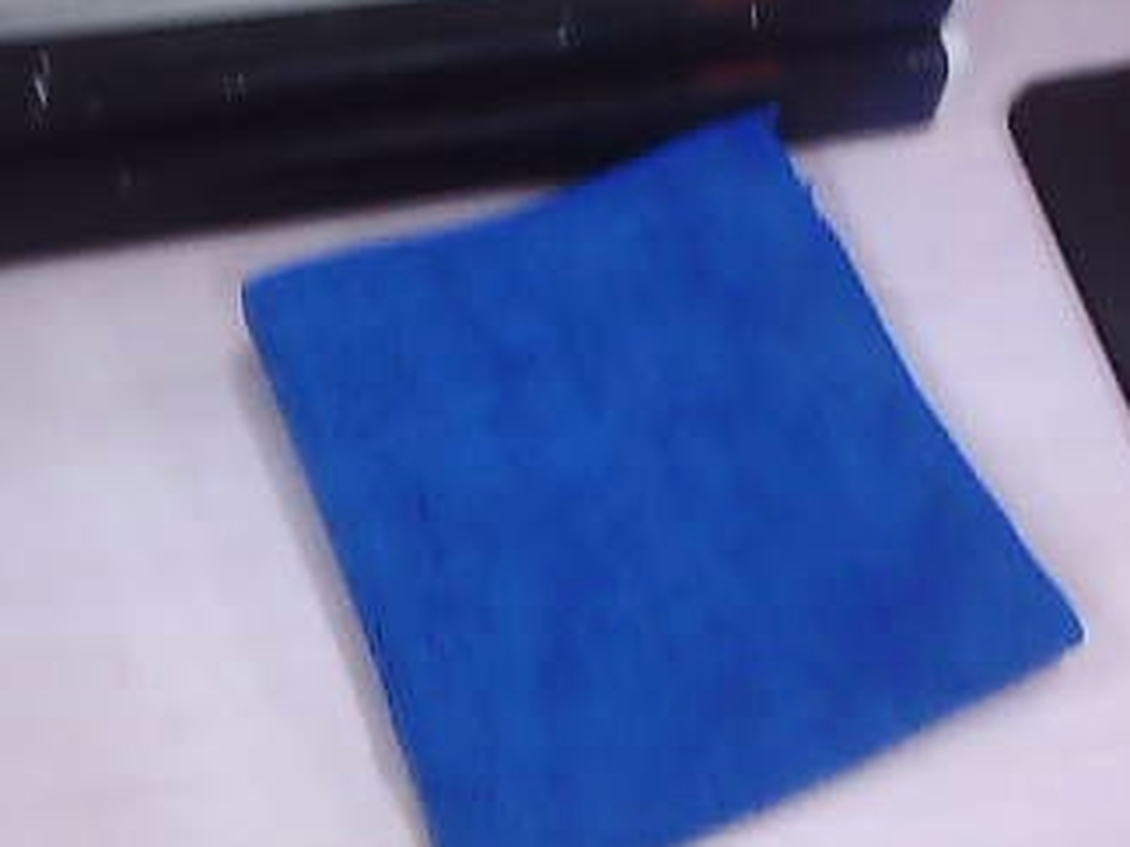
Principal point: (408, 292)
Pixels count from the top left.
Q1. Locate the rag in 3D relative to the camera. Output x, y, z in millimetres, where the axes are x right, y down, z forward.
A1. 59, 54, 379

